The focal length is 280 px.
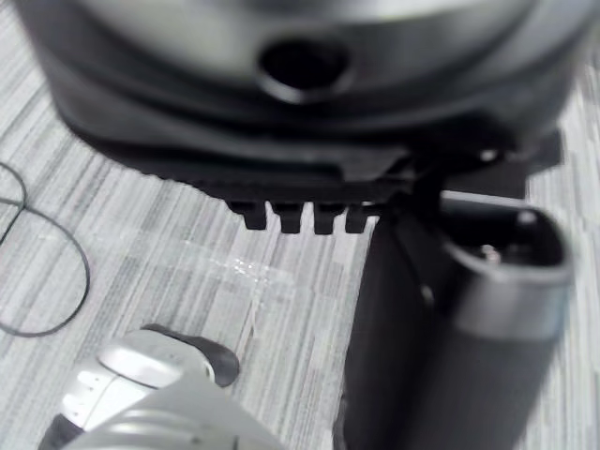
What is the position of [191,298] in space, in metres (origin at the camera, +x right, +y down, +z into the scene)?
(-0.249, 0.116, 0.573)

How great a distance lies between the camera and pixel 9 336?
49.4cm

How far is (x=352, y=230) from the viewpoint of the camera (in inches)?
4.24

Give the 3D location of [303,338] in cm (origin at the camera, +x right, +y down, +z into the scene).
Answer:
(-2.1, 20.7, 59.7)

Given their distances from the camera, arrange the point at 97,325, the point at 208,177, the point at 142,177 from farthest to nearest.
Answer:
1. the point at 142,177
2. the point at 97,325
3. the point at 208,177

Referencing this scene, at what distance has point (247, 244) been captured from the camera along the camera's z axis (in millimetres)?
627

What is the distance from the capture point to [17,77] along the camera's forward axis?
24.37 inches

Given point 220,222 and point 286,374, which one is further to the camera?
point 220,222

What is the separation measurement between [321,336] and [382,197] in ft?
1.90

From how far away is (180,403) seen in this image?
21.0 centimetres

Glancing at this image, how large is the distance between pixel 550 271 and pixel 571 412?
0.98 metres

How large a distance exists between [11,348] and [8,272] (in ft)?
0.46

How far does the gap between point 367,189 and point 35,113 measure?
0.87 m

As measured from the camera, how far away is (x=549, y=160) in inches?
2.56

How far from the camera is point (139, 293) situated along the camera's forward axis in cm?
55.5

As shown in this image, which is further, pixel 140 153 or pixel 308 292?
pixel 308 292

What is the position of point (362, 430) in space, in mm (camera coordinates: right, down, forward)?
(13, 50, 74)

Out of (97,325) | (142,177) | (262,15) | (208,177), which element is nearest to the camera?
(262,15)

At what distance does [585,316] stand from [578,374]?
15.9cm

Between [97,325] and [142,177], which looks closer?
[97,325]

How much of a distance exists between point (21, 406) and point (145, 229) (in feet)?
1.21

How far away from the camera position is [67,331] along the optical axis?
1.691 feet

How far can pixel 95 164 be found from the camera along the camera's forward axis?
0.60 metres
